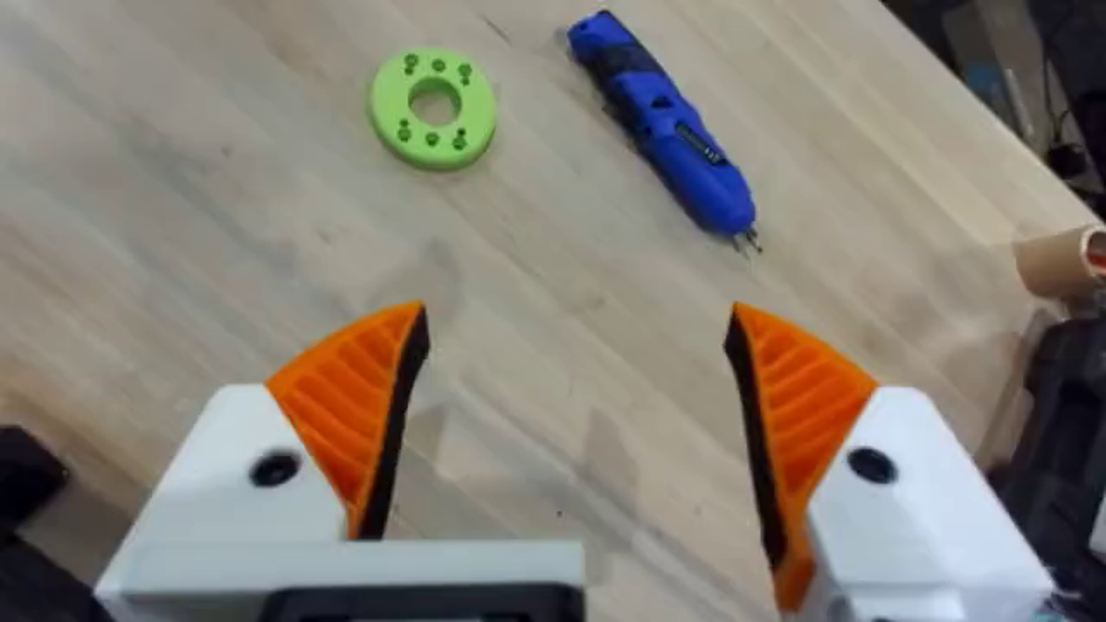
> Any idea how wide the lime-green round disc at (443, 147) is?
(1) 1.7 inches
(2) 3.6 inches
(2)
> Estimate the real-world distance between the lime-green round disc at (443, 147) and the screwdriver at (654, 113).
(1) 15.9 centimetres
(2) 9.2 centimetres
(1)
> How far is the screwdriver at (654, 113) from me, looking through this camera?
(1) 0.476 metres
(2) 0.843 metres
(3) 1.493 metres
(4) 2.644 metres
(1)
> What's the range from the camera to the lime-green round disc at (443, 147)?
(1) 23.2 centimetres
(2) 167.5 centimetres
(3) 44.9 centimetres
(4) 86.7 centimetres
(3)
